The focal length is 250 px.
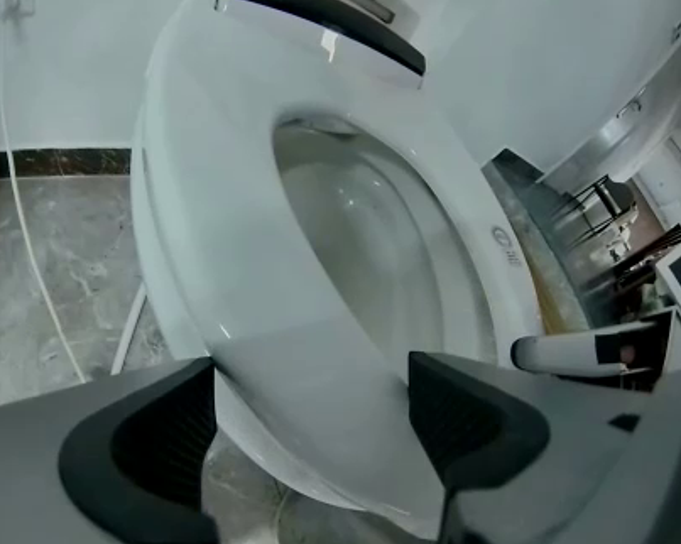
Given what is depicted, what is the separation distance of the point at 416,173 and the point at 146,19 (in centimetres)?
51.8

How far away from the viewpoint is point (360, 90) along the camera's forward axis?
10.18 inches

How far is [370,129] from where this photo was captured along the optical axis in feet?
0.867

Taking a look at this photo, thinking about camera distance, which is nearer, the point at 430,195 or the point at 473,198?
the point at 473,198

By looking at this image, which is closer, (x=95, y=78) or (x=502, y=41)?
(x=95, y=78)

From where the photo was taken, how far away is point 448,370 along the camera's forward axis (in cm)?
8.5

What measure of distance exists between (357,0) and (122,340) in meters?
0.730

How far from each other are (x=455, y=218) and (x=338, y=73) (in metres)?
0.212

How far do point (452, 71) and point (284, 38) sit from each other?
621mm

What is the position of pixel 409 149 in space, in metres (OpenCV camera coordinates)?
(0.086, -0.144, 0.281)

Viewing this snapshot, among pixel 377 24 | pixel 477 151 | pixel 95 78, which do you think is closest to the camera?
pixel 377 24

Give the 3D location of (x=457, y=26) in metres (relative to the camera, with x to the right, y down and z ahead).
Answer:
(0.201, -0.381, 0.283)

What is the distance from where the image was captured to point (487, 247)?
10.06 inches

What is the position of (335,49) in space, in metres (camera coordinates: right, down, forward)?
(0.000, -0.251, 0.227)

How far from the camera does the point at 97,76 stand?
26.8 cm

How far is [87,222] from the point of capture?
0.416m

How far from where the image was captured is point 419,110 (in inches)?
12.36

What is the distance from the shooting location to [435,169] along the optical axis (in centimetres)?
28.3

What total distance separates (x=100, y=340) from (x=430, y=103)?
70.8 cm

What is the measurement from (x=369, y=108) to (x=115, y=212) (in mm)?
600

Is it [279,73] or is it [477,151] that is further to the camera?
[477,151]

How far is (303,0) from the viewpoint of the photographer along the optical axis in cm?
18.1

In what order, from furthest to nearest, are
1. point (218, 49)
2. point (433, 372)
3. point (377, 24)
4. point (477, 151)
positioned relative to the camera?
1. point (477, 151)
2. point (377, 24)
3. point (218, 49)
4. point (433, 372)
